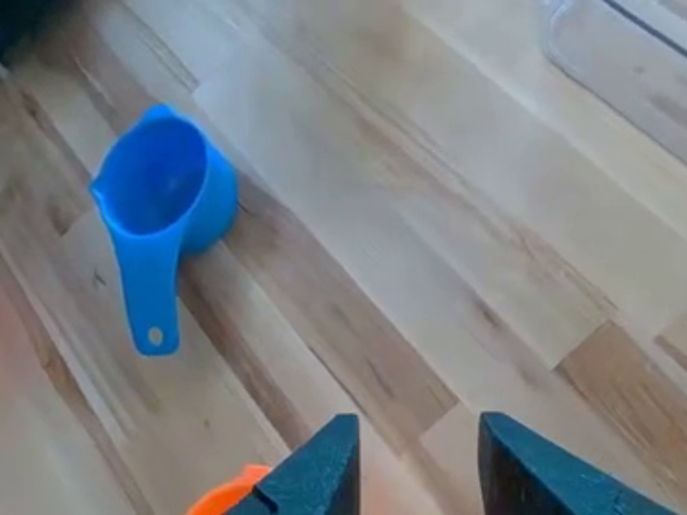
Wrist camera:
<question>Want the blue cup farther from the image centre? Push it from which side, left or right?</question>
<answer>right</answer>
<question>Is the blue cup closer to the image's right edge than to its left edge?</question>
<answer>no</answer>
